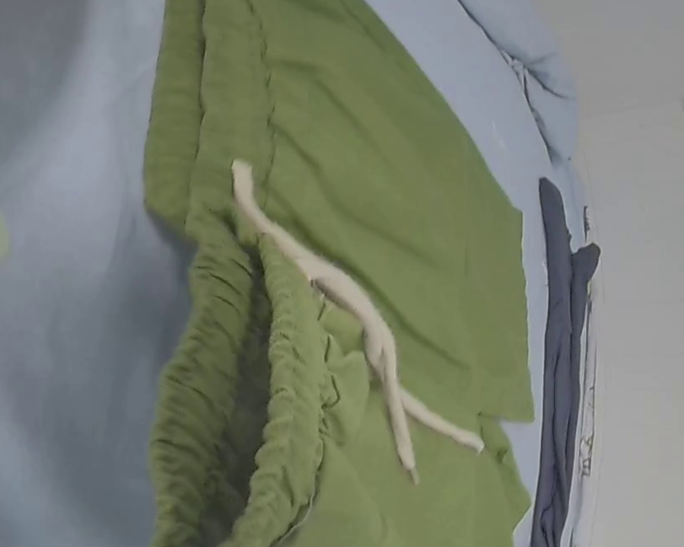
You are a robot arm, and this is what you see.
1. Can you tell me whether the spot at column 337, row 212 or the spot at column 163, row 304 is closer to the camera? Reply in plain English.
The spot at column 163, row 304 is nearer the lens.
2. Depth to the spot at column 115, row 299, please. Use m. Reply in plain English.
Estimated at 0.136 m.
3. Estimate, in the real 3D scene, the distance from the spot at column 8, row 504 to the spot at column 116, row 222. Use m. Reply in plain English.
roughly 0.102 m
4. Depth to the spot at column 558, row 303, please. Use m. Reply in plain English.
The spot at column 558, row 303 sits about 0.688 m away.
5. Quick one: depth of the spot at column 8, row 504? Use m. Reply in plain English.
Close to 0.088 m.
